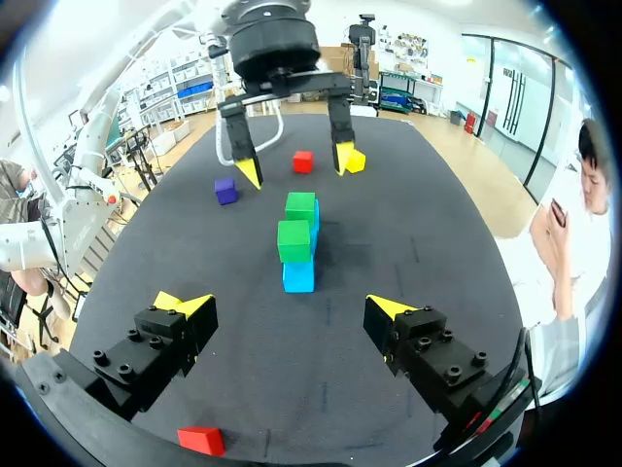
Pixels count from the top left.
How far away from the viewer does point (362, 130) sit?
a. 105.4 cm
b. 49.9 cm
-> b
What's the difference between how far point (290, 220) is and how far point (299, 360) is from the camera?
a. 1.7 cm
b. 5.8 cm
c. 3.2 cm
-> b
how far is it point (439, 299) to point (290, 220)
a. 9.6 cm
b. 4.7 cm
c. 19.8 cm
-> c
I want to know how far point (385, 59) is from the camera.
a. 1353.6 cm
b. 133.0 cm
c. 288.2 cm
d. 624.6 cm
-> c
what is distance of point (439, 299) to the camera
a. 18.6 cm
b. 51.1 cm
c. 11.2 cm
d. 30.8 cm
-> a
